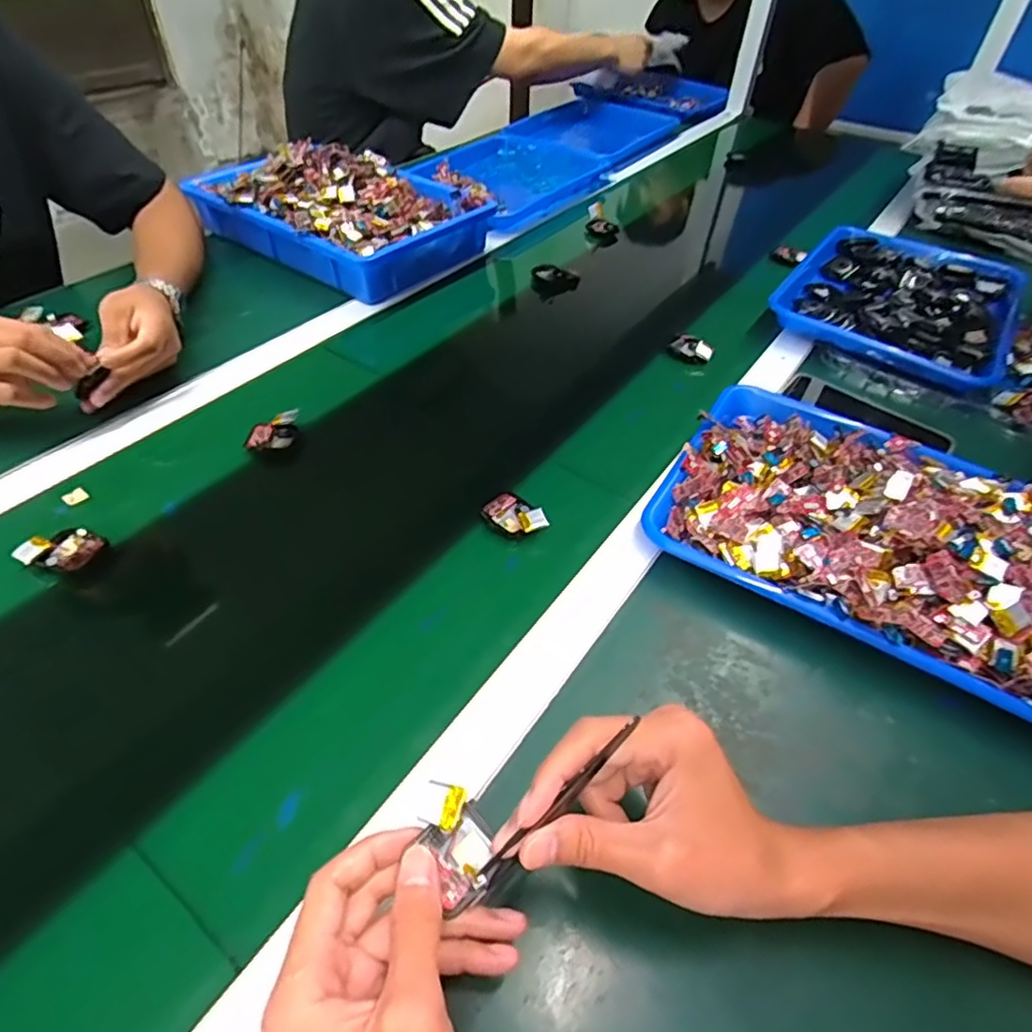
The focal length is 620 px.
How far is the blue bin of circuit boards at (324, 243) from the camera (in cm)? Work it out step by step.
Edge pixels: (181, 189), (486, 241)
Real size ≈ 41.5 cm
Size in the image = √((486 - 181)² + (241 - 189)²) = 309 px
Depth = focal length × real size / size in the image = 620 × 41.5 / 309 = 83.3 cm
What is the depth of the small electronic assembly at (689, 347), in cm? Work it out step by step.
Edge pixels: (671, 341), (711, 359)
Real size ≈ 5.1 cm
Size in the image = √((711 - 671)² + (359 - 341)²) = 44 px
Depth = focal length × real size / size in the image = 620 × 5.1 / 44 = 71.9 cm
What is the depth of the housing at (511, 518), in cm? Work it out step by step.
Edge pixels: (487, 502), (541, 530)
Real size ≈ 5.0 cm
Size in the image = √((541 - 487)² + (530 - 502)²) = 61 px
Depth = focal length × real size / size in the image = 620 × 5.0 / 61 = 50.8 cm
